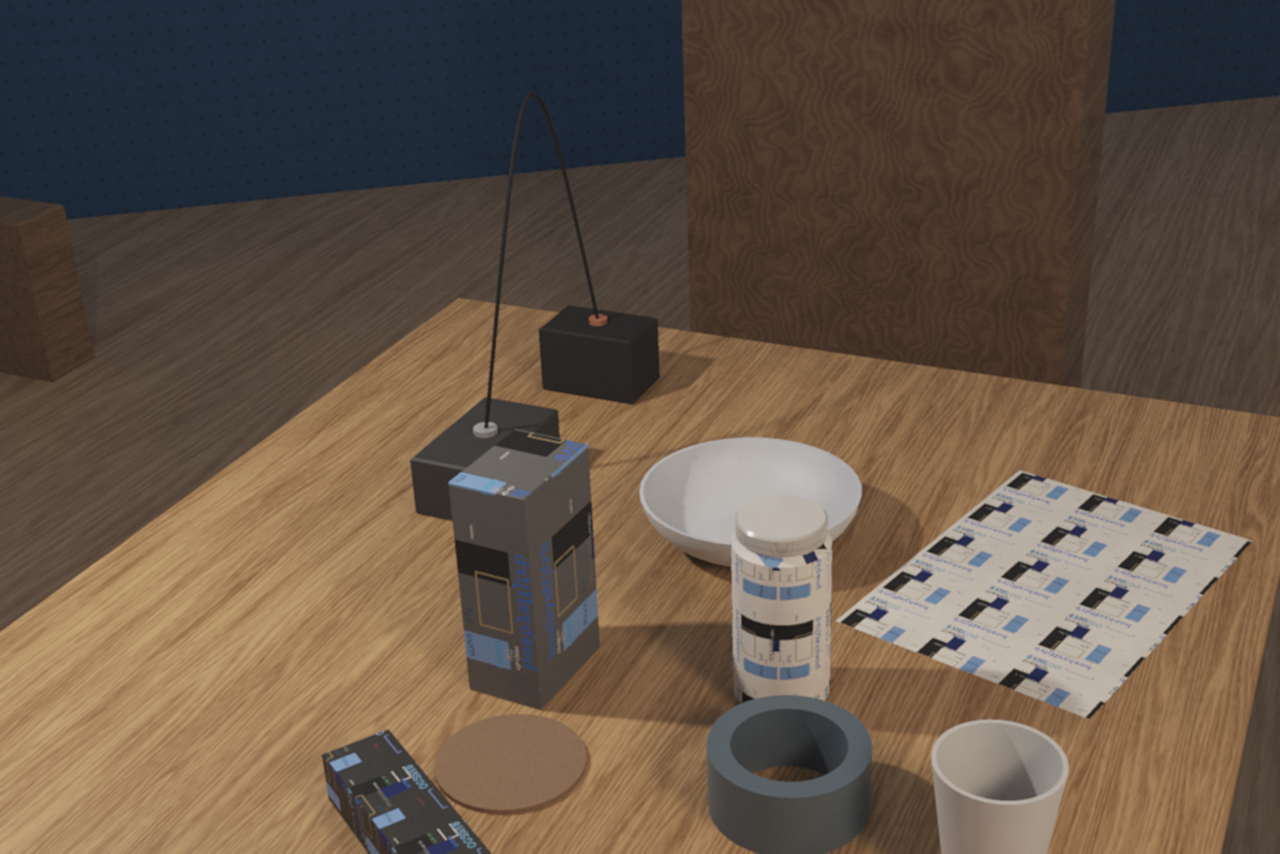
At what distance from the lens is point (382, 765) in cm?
109.1

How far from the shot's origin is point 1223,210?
3841 millimetres

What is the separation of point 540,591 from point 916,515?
0.403 m

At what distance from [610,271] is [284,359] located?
754 mm

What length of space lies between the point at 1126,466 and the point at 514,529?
2.057ft

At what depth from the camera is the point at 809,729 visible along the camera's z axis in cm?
111.6

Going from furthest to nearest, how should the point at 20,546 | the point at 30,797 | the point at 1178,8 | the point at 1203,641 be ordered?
the point at 1178,8 > the point at 20,546 > the point at 1203,641 > the point at 30,797

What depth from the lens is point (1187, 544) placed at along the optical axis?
136.9cm

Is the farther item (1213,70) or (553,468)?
(1213,70)

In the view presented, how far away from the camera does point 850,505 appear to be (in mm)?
1383

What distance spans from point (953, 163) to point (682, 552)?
112.6cm

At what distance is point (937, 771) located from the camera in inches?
38.49

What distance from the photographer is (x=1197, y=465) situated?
1.487 m

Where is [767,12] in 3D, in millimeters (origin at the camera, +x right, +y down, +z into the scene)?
(178, -580, 2347)

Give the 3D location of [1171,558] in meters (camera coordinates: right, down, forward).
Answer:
(0.428, 0.106, 1.351)

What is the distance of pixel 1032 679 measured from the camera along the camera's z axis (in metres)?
1.212

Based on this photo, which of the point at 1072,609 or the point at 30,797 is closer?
the point at 30,797
